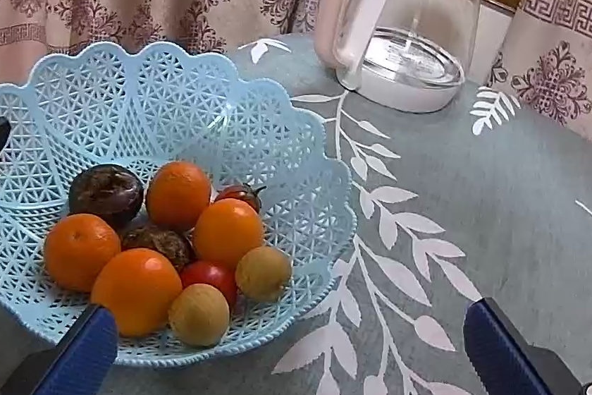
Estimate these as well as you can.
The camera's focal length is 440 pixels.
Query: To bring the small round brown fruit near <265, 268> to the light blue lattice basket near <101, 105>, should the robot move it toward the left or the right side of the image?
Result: left
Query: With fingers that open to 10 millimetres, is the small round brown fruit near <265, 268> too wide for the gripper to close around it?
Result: yes
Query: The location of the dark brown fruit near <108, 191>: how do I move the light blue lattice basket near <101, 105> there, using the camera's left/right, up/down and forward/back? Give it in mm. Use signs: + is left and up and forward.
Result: [-28, -56, -47]
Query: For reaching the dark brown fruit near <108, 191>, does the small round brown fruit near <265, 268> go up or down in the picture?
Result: up
